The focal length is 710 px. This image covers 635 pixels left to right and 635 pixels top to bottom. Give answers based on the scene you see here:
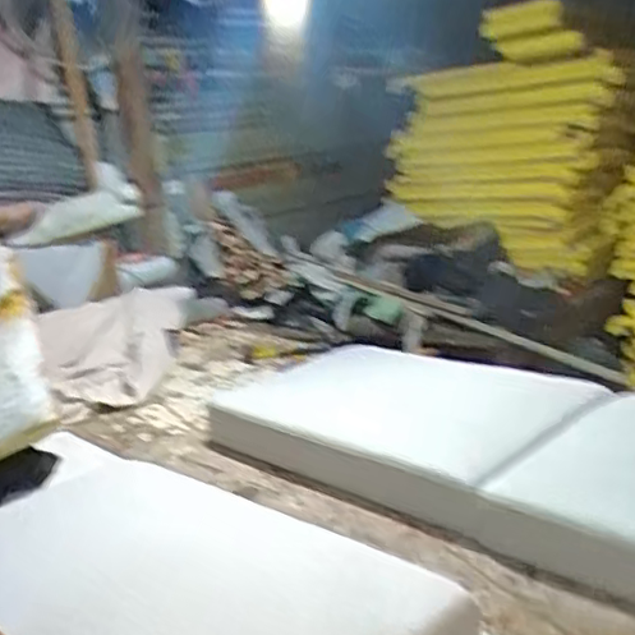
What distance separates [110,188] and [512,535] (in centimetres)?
183.9

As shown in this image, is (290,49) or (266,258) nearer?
(290,49)

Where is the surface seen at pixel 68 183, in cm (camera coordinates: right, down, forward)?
(-83.8, -45.1, 239.1)

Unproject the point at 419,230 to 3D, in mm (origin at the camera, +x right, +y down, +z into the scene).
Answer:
(413, -351, 2868)

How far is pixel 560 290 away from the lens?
2.698m

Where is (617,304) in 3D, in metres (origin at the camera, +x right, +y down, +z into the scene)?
(1.084, -0.046, 2.560)

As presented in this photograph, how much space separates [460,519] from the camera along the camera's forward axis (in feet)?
3.684

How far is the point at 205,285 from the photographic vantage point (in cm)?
274.3

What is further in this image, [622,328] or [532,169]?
[532,169]

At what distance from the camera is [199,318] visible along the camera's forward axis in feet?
8.477

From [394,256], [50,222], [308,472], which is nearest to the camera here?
[308,472]

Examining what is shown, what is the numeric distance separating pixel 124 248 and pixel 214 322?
1.385ft

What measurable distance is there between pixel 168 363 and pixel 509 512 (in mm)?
1473

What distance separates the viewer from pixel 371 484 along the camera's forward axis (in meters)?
1.262

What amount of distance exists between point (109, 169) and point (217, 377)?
0.927m

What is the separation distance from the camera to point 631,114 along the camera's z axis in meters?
2.452

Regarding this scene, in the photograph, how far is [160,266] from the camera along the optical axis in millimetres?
2729

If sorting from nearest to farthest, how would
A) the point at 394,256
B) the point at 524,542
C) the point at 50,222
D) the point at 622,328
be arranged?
1. the point at 524,542
2. the point at 50,222
3. the point at 622,328
4. the point at 394,256

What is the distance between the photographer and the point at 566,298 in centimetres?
269.8

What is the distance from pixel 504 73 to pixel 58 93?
5.398 ft

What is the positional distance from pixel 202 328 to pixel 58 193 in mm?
660

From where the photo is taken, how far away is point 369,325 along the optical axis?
2530 mm

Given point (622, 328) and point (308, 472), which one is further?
point (622, 328)
